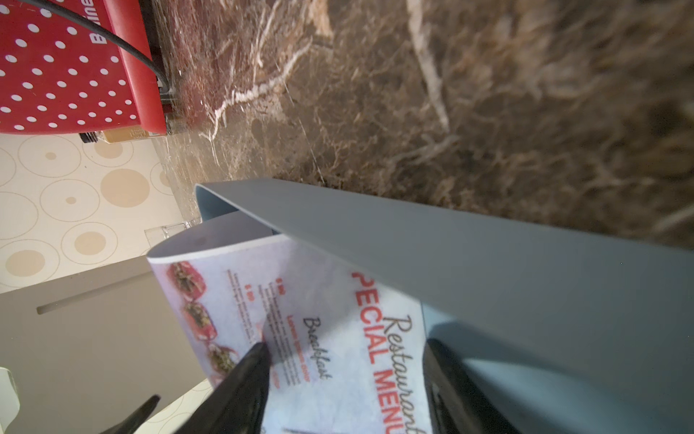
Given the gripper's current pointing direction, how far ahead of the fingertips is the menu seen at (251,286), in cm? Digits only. 0.7
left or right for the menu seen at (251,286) left
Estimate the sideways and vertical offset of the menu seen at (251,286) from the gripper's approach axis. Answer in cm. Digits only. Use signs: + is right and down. -3.6, -2.5
